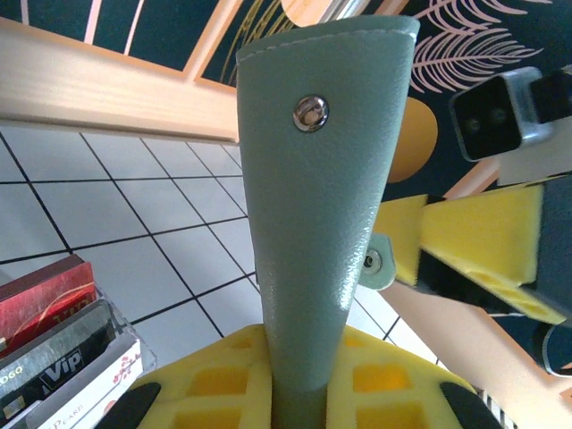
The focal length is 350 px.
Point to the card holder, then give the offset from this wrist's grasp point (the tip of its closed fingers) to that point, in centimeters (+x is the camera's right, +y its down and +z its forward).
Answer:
[313,223], offset (0.4, -3.3, -3.3)

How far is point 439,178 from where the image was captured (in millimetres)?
687

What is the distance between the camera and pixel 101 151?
50.1 cm

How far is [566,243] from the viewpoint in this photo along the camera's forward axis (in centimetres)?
11.4

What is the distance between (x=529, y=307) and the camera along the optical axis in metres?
0.130

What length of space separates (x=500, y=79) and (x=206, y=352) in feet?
0.642

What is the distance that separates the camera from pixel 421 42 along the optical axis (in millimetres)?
675

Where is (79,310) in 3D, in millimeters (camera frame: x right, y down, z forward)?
(-159, 73, 271)

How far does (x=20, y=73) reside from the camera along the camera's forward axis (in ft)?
1.414

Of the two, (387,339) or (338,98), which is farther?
(387,339)

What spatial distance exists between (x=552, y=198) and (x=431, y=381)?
0.281 ft

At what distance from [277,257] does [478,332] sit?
0.742 metres

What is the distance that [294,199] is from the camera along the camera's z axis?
0.061 meters

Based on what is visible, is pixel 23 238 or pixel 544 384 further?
pixel 544 384

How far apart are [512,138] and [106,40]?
19.80 inches

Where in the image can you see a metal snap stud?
(310, 113)

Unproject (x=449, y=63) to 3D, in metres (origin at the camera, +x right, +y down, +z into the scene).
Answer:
(0.308, -0.285, 0.655)

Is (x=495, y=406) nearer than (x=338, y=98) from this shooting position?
No

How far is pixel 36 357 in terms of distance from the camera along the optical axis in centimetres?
22.6
